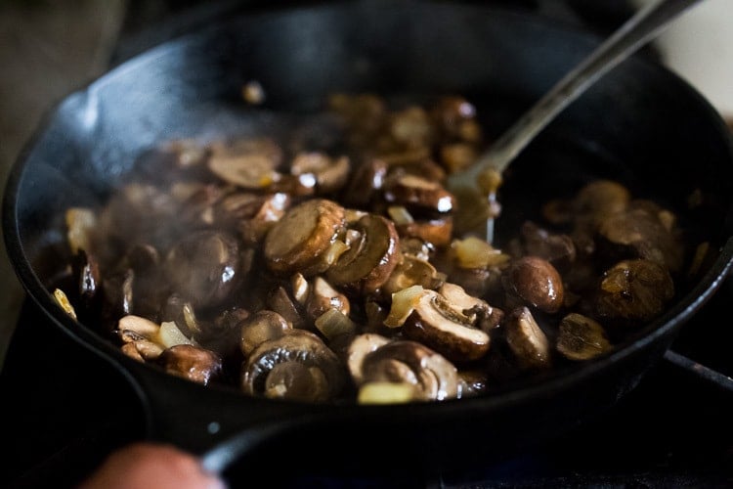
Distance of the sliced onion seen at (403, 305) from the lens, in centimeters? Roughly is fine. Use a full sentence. The scene depth at the sliced onion seen at (403, 305) is 35 cm.
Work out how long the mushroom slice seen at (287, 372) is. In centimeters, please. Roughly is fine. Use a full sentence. The longest measurement of the mushroom slice seen at (287, 372) is around 3 cm.
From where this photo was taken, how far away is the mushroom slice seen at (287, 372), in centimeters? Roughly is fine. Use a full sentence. By my estimate, the mushroom slice seen at (287, 372) is 33 cm from the camera.
